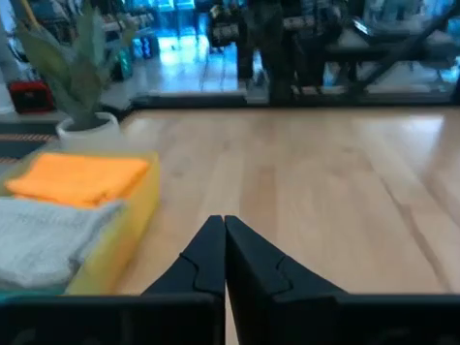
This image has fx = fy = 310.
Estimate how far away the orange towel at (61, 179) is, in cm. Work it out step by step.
True size ~ 14.5 cm
Edge pixels: (20, 177), (135, 184)
Apparent size = sqrt((135 - 20)**2 + (184 - 177)**2) = 115 px
Depth = focal length * true size / apparent size = 310 * 14.5 / 115 = 39.1 cm
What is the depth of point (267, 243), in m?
0.08
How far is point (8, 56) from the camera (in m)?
4.06
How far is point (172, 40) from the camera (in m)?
4.42
